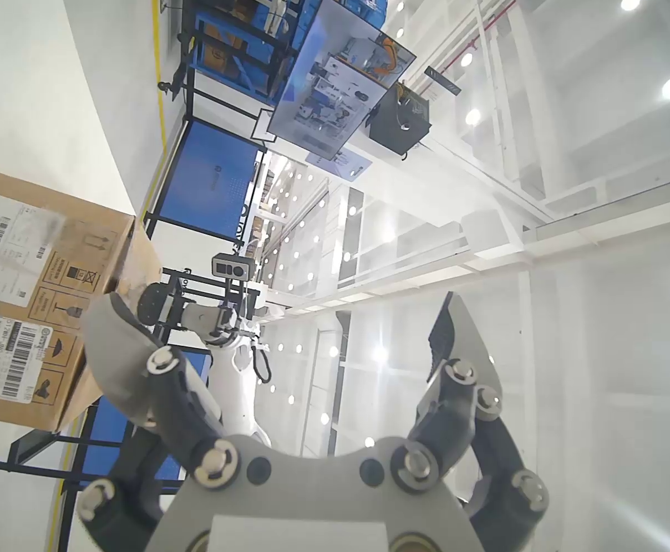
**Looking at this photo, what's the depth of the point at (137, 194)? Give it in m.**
2.50 metres

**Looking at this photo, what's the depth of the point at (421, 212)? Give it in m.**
4.99 metres

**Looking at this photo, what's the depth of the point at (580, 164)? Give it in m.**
4.90 metres

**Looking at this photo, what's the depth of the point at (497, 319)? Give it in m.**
6.02 metres

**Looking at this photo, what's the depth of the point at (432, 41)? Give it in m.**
5.48 metres

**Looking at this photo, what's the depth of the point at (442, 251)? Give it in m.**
6.06 metres

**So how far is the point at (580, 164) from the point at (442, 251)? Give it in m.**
2.86 metres

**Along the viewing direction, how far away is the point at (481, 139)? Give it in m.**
5.26 metres

